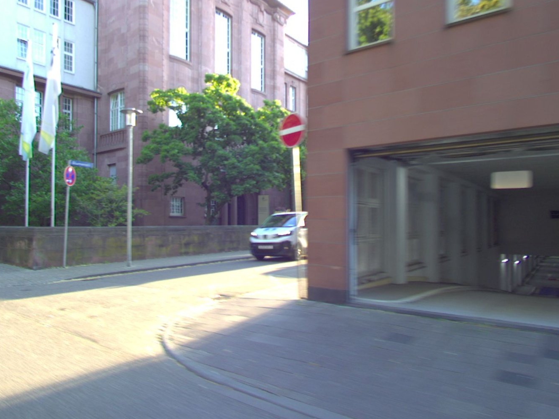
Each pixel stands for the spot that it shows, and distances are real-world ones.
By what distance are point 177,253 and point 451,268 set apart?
976cm

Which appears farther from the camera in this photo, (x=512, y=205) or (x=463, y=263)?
(x=512, y=205)

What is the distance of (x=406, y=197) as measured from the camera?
32.5ft

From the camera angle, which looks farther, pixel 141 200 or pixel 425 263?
pixel 141 200

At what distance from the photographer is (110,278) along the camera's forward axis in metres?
11.1

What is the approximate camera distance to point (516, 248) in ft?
80.1

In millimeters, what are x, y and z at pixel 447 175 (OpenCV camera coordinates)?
(4986, -1003, 13267)

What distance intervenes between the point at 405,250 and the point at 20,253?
10.8 metres

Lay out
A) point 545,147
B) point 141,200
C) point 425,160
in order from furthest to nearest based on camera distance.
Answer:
point 141,200 → point 425,160 → point 545,147

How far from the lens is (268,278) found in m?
11.3

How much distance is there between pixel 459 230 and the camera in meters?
14.6

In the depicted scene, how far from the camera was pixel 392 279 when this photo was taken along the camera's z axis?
956 cm

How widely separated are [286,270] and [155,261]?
5.06 meters

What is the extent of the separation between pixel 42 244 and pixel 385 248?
9.59m

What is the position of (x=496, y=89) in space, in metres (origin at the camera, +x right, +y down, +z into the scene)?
(2.79, -1.51, 5.79)

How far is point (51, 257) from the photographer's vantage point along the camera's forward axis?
11970 millimetres

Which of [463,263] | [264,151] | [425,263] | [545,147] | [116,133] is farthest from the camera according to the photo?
[116,133]

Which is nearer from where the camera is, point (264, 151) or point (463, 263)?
point (463, 263)

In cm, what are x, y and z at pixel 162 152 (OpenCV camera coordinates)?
(-561, -263, 1965)

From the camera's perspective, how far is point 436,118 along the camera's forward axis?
6.22 meters

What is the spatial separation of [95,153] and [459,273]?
2186 centimetres

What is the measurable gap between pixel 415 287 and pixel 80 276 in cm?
853

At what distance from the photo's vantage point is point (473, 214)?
17170mm
